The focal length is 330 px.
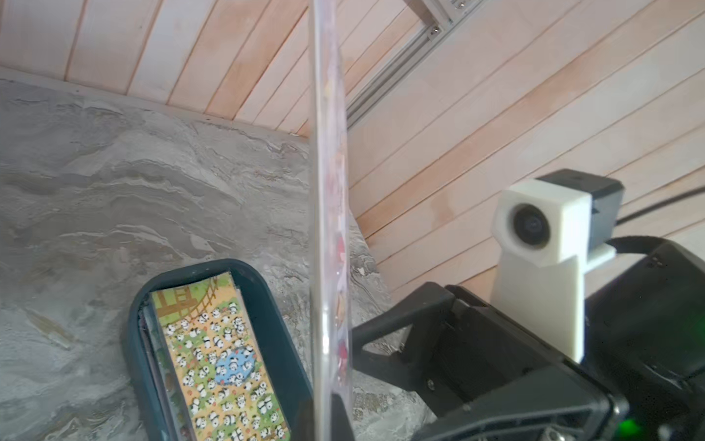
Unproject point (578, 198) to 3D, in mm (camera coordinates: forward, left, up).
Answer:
(148, -94, 8)

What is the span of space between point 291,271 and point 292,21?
1.251 feet

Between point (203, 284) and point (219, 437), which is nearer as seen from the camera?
point (219, 437)

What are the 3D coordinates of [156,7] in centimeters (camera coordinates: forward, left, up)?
(40.1, 25.2, 25.6)

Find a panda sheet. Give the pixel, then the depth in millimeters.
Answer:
(227, 370), 334 millimeters

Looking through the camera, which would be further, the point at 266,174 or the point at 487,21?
the point at 487,21

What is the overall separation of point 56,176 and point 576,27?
0.799 meters

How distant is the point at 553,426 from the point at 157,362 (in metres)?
0.292

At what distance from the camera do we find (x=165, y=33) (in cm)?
43.3

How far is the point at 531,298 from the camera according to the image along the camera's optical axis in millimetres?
173

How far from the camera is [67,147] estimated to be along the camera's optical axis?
13.90 inches

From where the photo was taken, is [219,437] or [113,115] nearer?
[219,437]

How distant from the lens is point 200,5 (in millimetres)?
430

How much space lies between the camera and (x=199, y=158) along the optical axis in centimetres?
49.8

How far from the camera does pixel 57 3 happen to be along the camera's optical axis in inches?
13.42

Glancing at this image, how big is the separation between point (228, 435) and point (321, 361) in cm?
30.1

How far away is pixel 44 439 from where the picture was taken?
9.33 inches

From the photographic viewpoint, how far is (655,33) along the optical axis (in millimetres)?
558
